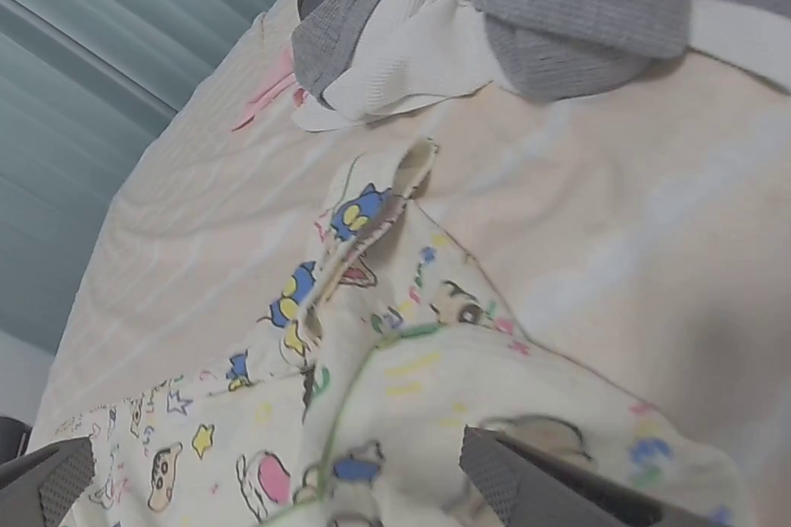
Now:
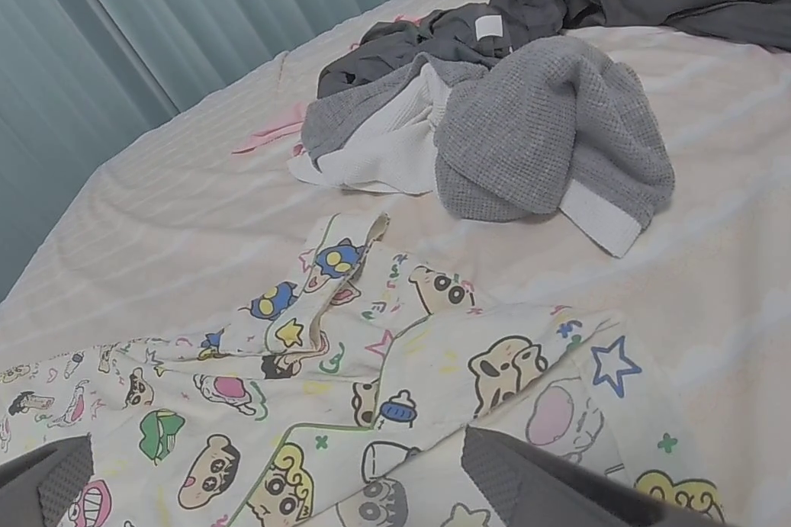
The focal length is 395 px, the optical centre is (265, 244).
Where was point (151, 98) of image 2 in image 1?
[149, 110]
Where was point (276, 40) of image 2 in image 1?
[250, 6]
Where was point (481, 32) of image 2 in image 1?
out of view
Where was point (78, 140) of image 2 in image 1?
[89, 175]
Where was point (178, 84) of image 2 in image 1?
[170, 87]
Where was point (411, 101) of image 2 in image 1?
out of view
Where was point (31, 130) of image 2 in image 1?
[41, 180]
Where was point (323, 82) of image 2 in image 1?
[304, 6]
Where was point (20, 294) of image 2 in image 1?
[66, 349]
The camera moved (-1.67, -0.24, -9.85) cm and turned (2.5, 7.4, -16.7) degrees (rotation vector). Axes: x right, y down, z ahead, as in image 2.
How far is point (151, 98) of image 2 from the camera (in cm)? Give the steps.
In image 1: (149, 110)
Lens distortion: too large to triangulate
Depth by eye ≈ 142.1 cm
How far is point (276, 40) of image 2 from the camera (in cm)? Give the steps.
In image 1: (250, 6)
Lens distortion: too large to triangulate
Depth by eye ≈ 130.8 cm
